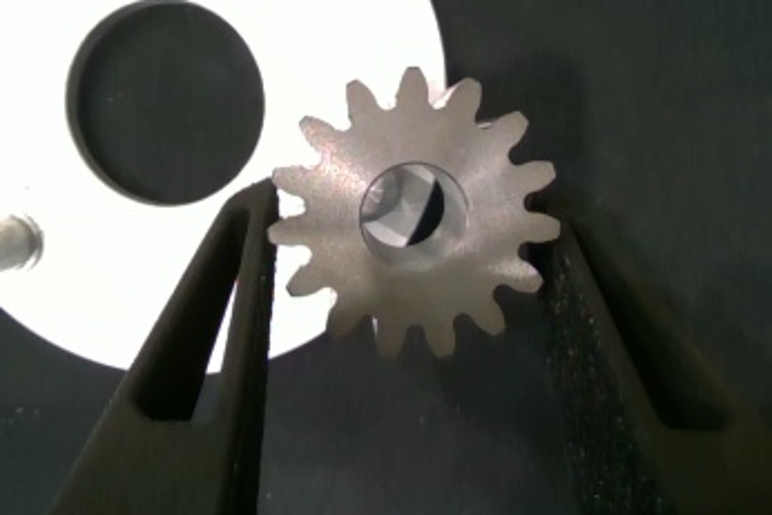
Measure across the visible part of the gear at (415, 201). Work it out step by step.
Actual size ≈ 3.7 cm
Endpoints: (415, 70), (415, 324)
Size in pixels = 324 − 70 = 254 px
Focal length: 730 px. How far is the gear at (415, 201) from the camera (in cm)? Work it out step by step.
Depth = focal length × actual size ÷ size in pixels = 730 × 3.7 ÷ 254 = 10.6 cm
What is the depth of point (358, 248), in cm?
10.6
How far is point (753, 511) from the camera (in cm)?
6.8
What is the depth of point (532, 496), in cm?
19.0
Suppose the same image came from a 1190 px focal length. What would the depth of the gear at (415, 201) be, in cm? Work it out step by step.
Depth = focal length × actual size ÷ size in pixels = 1190 × 3.7 ÷ 254 = 17.3 cm
